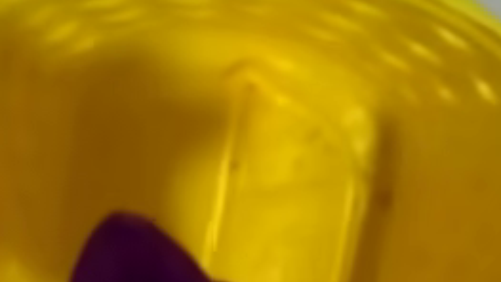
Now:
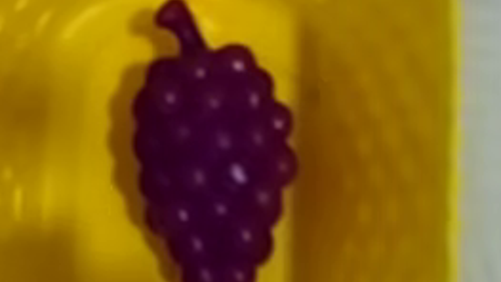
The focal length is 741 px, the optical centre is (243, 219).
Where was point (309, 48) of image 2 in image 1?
[389, 144]
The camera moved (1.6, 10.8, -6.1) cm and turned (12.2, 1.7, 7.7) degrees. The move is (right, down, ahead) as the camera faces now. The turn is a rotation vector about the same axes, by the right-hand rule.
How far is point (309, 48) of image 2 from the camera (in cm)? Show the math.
Same point in image 1: (389, 144)
Lens distortion: small
Corrected for the turn = (389, 144) rotated by (-12.2, -1.7, -7.7) degrees = (365, 285)
Disparity in y = 285 - 48 = 237 px
Pixels from centre = 285 - 219 = 66 px
Depth = (focal length × move down - pixels from centre × move ahead) / disparity = (741 × 10.8 - 66 × (-6.1)) / 237 = (8002.8 - (-402.6)) / 237 = 8405.4 / 237 = 35.5 cm
